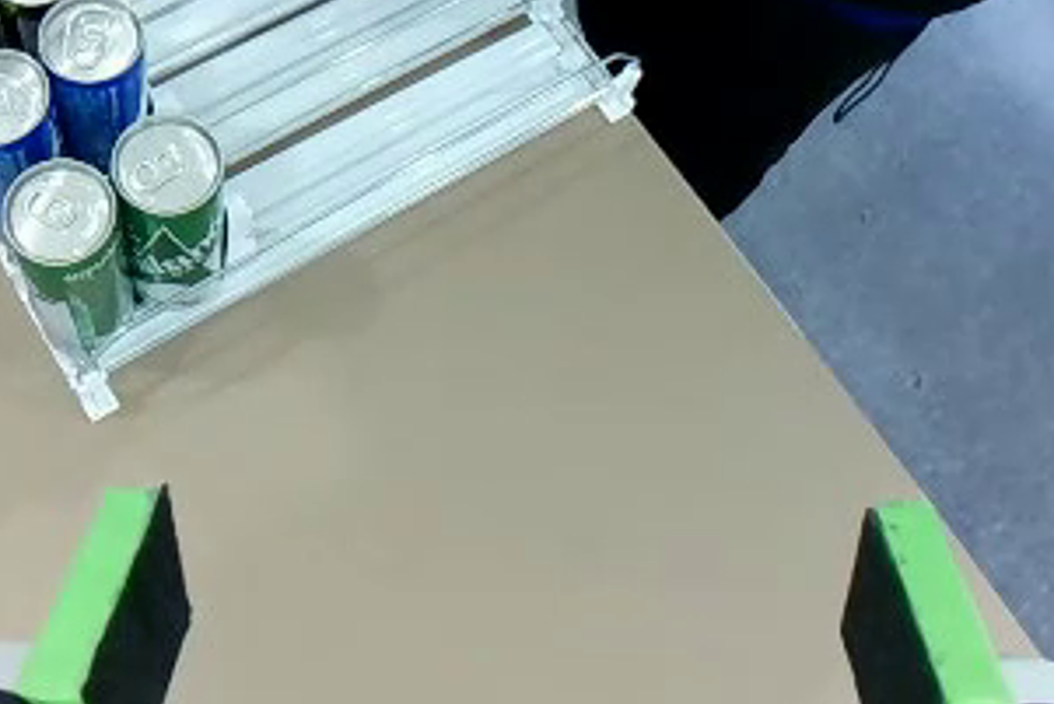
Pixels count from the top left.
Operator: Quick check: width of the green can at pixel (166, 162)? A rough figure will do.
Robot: around 0.05 metres
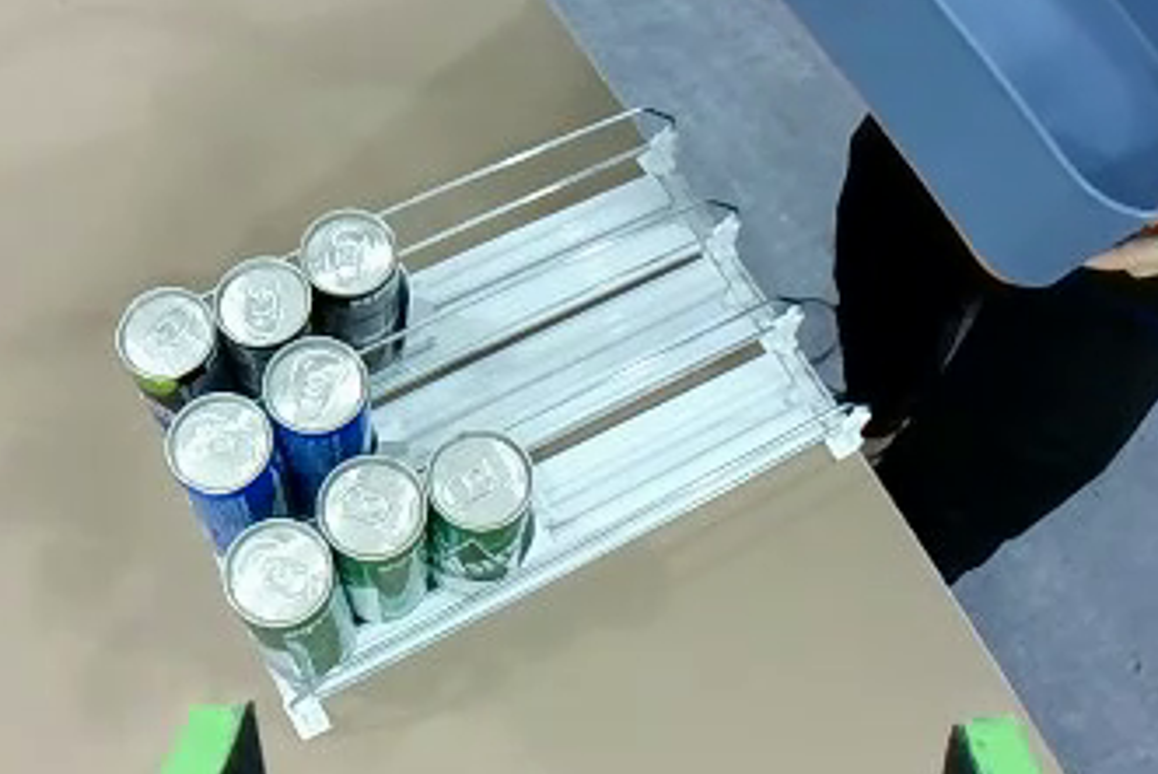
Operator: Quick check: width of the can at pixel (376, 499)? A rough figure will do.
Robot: around 0.04 metres
